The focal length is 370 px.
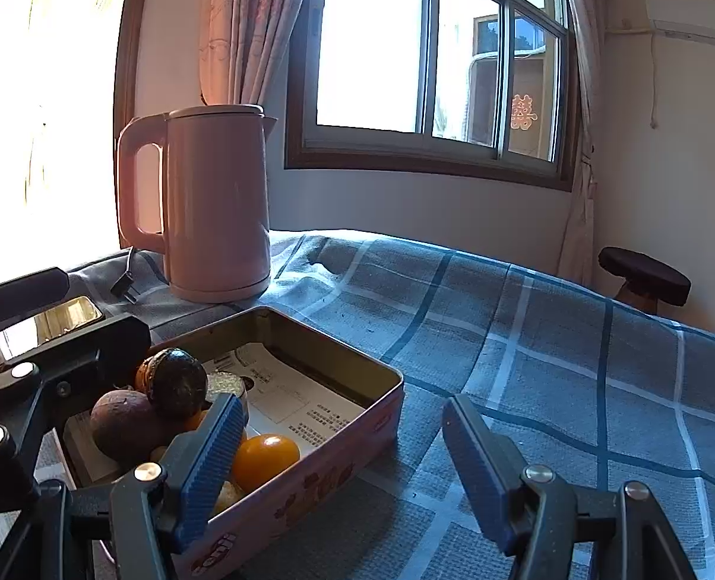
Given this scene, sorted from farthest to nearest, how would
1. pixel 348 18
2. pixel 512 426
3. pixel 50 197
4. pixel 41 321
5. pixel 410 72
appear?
pixel 410 72
pixel 348 18
pixel 50 197
pixel 41 321
pixel 512 426

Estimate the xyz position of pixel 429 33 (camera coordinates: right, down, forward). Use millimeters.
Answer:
(319, -1096, 1253)

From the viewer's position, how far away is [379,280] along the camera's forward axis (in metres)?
0.433

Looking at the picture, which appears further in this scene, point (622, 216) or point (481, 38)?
point (622, 216)

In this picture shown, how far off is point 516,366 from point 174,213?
403 mm

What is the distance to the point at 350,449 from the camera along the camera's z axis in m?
0.190

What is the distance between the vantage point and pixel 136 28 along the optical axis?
719 millimetres

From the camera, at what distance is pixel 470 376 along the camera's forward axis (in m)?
0.310

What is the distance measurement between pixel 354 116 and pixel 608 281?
1881 millimetres

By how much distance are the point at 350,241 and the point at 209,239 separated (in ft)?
0.610

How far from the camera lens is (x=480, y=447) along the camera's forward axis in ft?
0.288

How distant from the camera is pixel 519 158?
1.793 m

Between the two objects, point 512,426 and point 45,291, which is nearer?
point 45,291

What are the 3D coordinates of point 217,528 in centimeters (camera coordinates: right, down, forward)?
(-5.7, 9.9, 12.0)

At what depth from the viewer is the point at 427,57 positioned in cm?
130.0

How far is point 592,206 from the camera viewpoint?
198.0cm

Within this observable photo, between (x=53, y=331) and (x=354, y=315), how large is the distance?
1.123 ft
